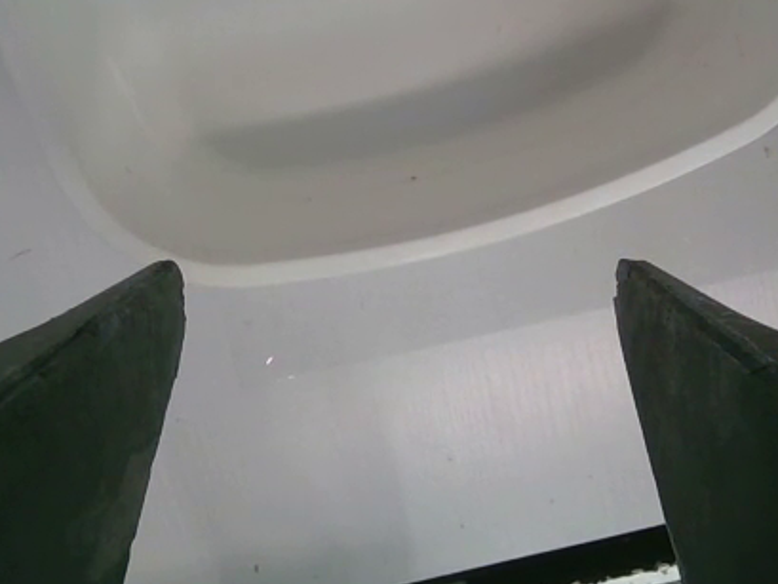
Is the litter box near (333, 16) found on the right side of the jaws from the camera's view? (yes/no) no
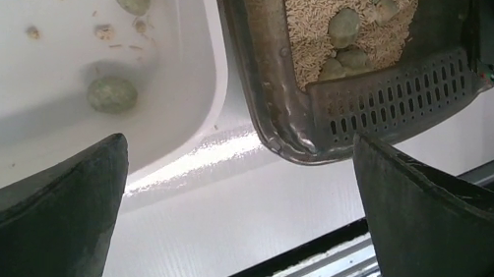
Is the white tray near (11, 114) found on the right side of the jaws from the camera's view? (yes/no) no
